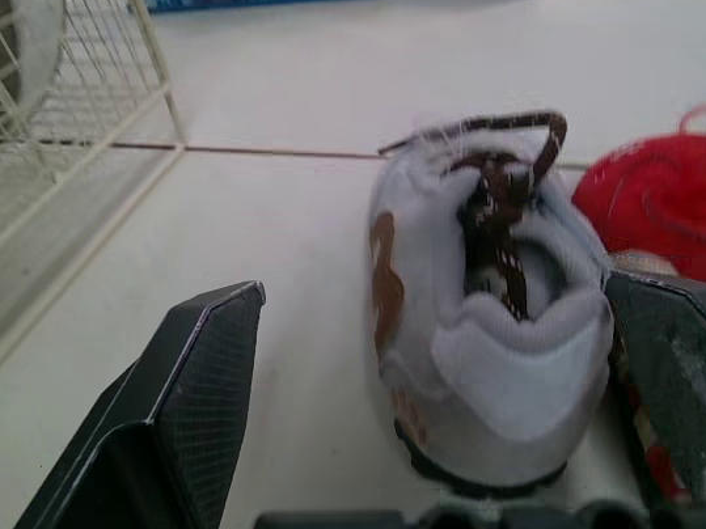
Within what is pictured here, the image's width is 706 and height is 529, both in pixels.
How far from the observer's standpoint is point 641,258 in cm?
12.7

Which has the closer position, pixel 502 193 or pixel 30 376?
pixel 502 193

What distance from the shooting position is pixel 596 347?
9.2 cm

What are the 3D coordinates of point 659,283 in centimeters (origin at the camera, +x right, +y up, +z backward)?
(5.0, -0.3, -8.1)

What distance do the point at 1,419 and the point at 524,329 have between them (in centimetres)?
16.3

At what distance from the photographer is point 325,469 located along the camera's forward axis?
0.130 meters

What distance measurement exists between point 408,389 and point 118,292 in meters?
0.142

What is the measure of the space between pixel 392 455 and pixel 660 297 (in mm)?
79

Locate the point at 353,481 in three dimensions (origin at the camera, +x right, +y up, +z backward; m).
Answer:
(0.000, -0.055, -0.127)

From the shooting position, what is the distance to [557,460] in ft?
0.316

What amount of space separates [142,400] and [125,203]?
0.194 m

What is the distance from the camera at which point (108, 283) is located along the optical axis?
0.204 metres

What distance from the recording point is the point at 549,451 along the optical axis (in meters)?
0.093

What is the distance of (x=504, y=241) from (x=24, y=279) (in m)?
0.191

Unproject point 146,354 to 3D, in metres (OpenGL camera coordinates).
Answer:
(-0.028, -0.012, -0.070)

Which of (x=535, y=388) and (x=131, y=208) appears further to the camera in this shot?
(x=131, y=208)

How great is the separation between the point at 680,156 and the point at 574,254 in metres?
0.066

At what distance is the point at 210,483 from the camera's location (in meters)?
0.072

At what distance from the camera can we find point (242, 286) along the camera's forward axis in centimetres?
10.5

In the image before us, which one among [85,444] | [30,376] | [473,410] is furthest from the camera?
[30,376]

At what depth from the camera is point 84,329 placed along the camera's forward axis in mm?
187

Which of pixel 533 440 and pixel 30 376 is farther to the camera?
pixel 30 376

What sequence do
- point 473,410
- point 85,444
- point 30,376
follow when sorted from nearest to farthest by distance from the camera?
point 85,444
point 473,410
point 30,376
